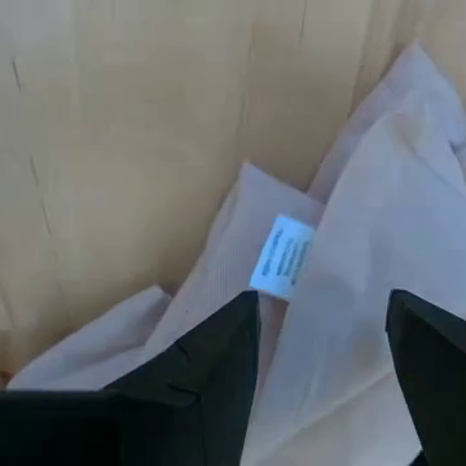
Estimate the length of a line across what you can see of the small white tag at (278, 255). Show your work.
Actual size ≈ 1.2 cm
Edge pixels: (263, 249), (300, 264)
Size in pixels = √((300 − 263)² + (264 − 249)²) = 40 px
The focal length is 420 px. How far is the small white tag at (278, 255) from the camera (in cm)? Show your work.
Distance = focal length × actual size ÷ size in pixels = 420 × 1.2 ÷ 40 = 12.6 cm
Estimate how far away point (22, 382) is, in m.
0.161
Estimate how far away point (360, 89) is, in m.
0.142
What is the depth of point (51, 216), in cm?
14.3
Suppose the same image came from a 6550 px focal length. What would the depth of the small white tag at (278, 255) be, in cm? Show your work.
Distance = focal length × actual size ÷ size in pixels = 6550 × 1.2 ÷ 40 = 196.5 cm
